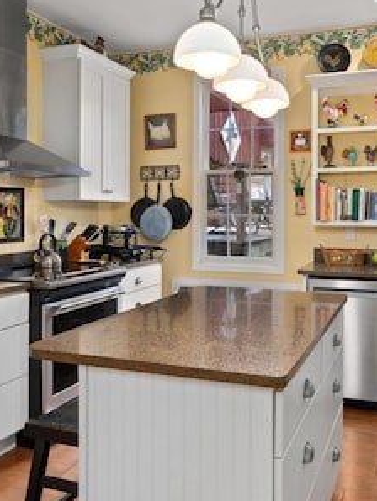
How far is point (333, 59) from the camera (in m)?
3.789
